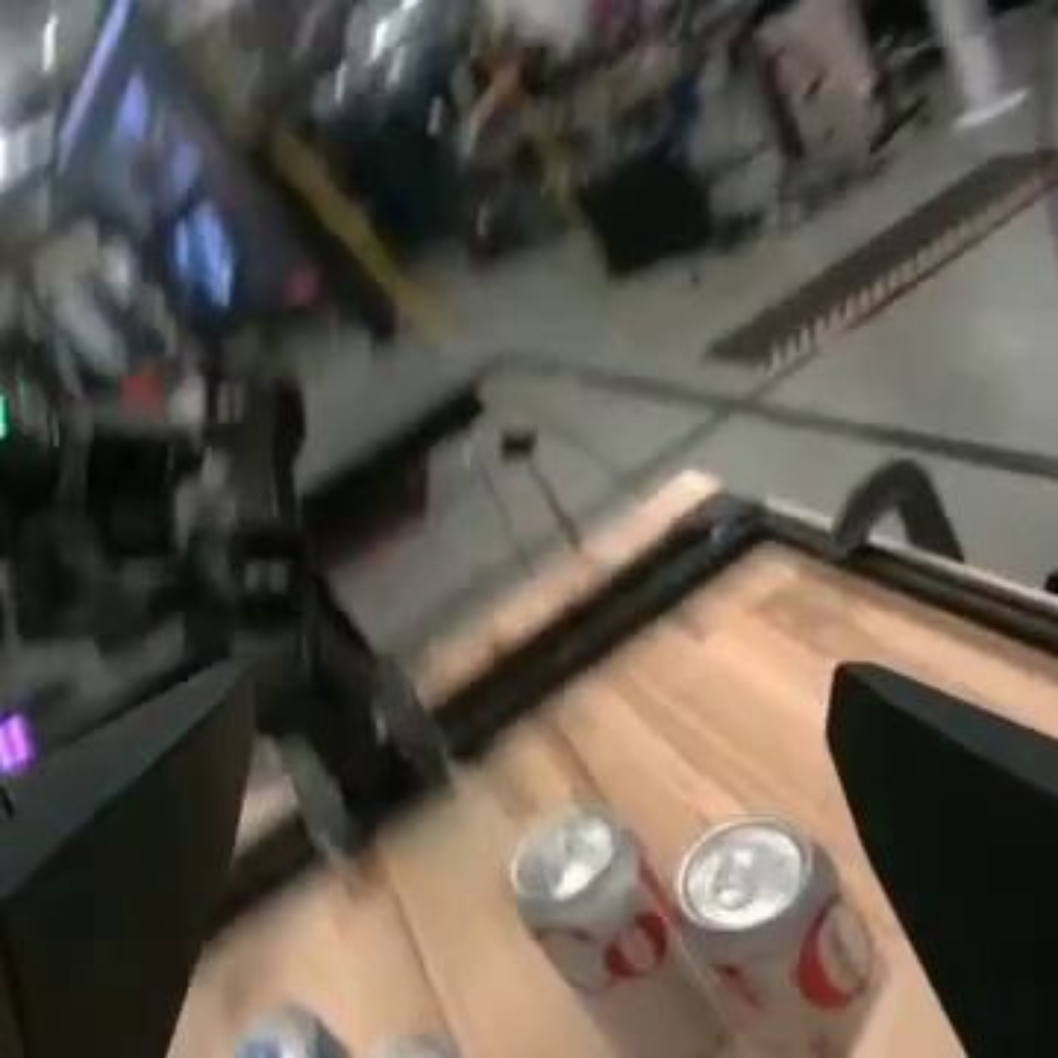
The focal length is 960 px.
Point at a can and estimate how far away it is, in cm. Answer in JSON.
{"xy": [780, 941], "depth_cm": 33.5}
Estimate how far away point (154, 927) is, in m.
0.08
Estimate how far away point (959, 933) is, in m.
0.09
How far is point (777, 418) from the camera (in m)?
3.08
